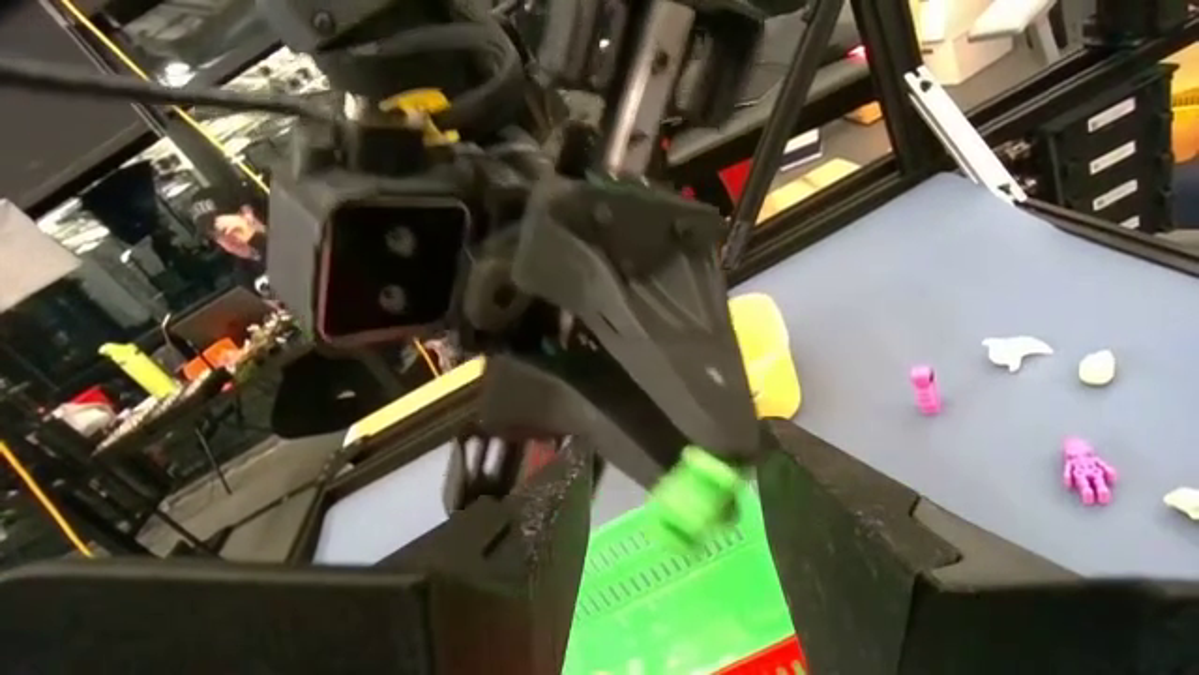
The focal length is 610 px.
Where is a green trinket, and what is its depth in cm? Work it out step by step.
Location: (703, 492)
Edge pixels: (669, 529), (725, 461)
Span in pixels = √((725 − 669)² + (529 − 461)²) = 88 px
Real span ≈ 1.8 cm
Distance = focal length × real span / span in pixels = 610 × 1.8 / 88 = 12.5 cm
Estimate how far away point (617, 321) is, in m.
0.146
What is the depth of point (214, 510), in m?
3.204
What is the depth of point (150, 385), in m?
2.100
